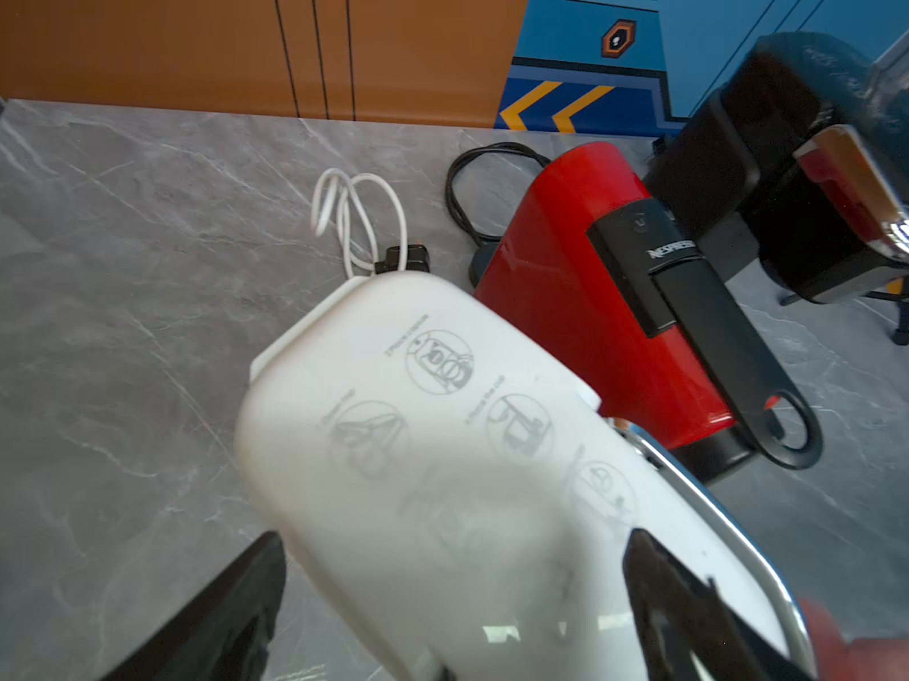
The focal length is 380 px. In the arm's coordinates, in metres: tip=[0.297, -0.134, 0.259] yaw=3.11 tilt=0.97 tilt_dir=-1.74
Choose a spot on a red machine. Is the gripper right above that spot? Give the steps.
Red machine: pixel (596, 277)
Going straight down, the gripper lands at: (454, 550)
Offset right in the picture: about 0.101 m
Offset up in the picture: about 0.139 m
Picture right, in the arm's axes = (cos(yaw), sin(yaw)) = (cos(3.11), sin(3.11)) = (-1.000, 0.032)
Picture up, in the arm's axes = (-sin(yaw), cos(yaw)) = (-0.032, -1.000)
Move = offset right * picture right + offset up * picture up = 0.101 * (-1.000, 0.032) + 0.139 * (-0.032, -1.000) = (-0.105, -0.136) m
Target = tip + move = (0.297, -0.134) + (-0.105, -0.136) = (0.192, -0.270) m
Distance to move = sqrt((-0.105)^2 + (-0.136)^2) = 0.172 m
Lined up (within 0.02 m)? 0.172 >= 0.02, so no
